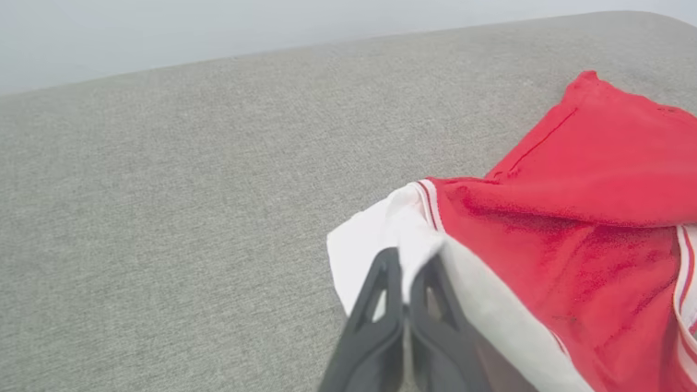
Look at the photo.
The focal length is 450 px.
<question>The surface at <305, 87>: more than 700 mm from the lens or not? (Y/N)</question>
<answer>N</answer>
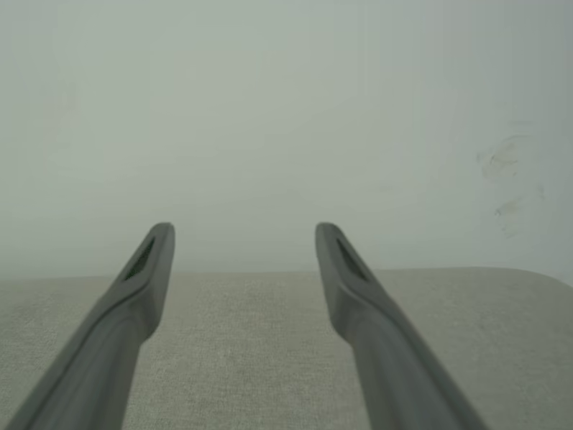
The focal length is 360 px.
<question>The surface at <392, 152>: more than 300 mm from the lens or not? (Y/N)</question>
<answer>Y</answer>
